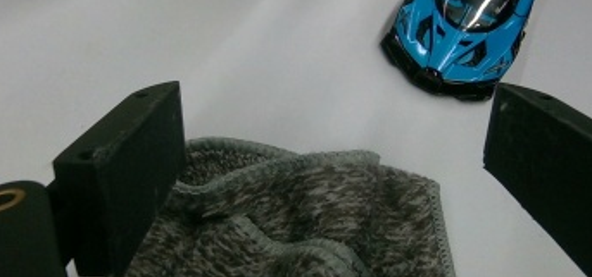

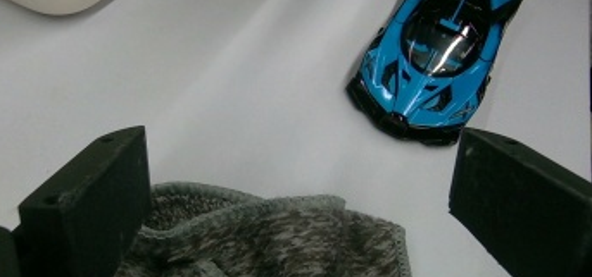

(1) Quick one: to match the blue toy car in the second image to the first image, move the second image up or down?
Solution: up
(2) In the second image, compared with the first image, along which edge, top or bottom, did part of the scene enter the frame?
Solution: top
